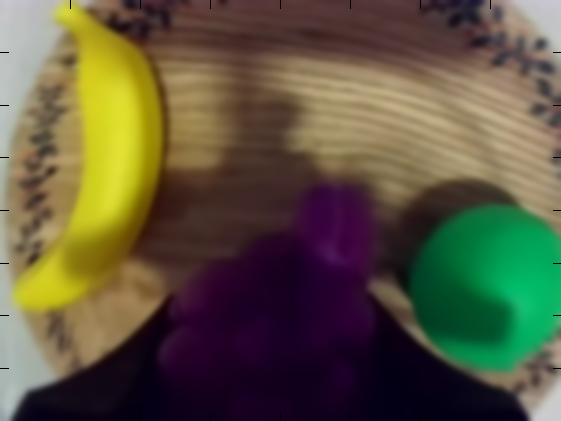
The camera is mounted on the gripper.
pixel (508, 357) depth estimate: 0.138 meters
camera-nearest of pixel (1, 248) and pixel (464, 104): pixel (464, 104)
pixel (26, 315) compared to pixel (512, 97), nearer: pixel (512, 97)
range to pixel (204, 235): 0.198 meters
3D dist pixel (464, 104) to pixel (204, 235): 0.128 meters
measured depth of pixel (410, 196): 0.180 meters
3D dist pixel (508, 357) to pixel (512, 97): 0.104 meters
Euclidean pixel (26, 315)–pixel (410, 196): 0.215 meters
